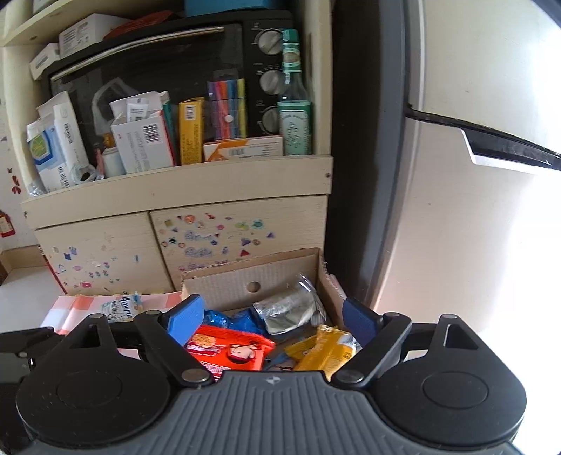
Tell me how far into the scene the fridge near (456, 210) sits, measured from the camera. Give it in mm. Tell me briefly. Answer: I'd say 285 millimeters.
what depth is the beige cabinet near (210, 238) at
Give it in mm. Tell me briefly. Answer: About 385 millimeters.
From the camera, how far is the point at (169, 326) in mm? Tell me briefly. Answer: It's about 94 millimeters away.
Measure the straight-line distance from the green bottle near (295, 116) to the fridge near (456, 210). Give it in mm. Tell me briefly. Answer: ~258 millimeters
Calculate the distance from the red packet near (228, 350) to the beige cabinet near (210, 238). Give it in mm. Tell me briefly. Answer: Straight line: 191 millimeters.
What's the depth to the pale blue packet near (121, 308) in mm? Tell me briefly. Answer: Looks like 359 millimeters.
